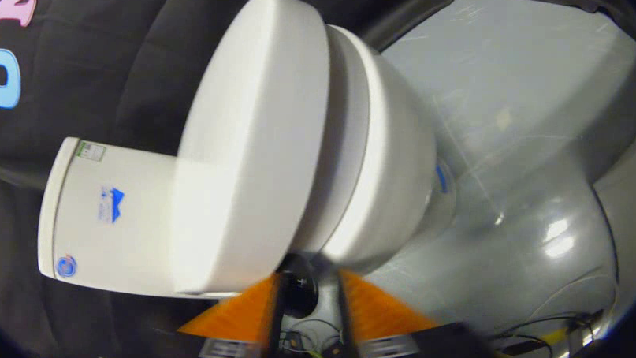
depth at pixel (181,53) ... 487 millimeters.
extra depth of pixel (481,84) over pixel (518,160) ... 65 millimeters.
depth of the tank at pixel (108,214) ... 360 millimeters.
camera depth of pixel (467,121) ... 390 millimeters.
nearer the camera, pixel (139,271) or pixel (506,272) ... Pixel (506,272).
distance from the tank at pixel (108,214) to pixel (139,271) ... 135 millimeters.
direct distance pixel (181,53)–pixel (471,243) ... 746 millimeters.
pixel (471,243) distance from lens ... 344 millimeters.
